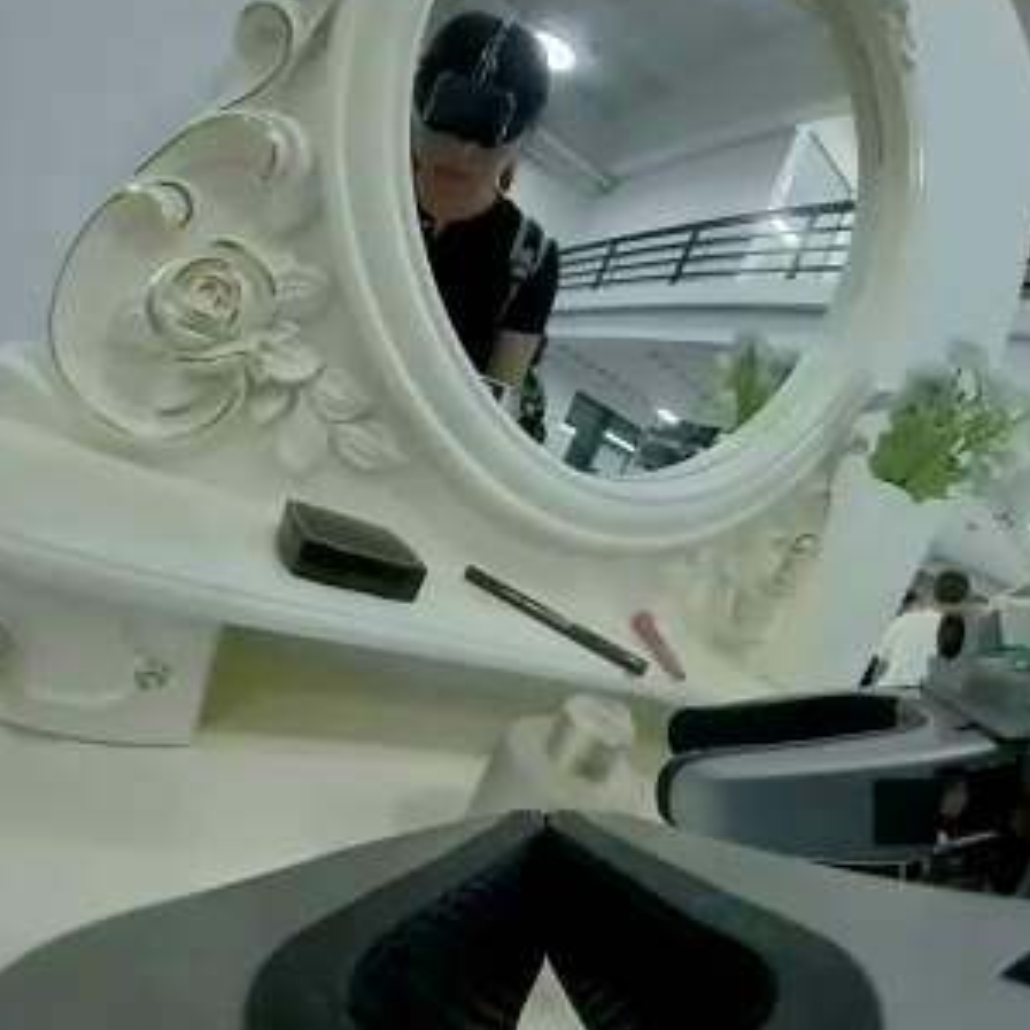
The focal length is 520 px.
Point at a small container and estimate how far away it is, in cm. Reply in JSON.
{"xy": [563, 759], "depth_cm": 19.6}
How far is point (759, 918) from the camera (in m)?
0.062
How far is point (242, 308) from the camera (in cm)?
23.0
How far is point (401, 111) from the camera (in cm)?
22.8
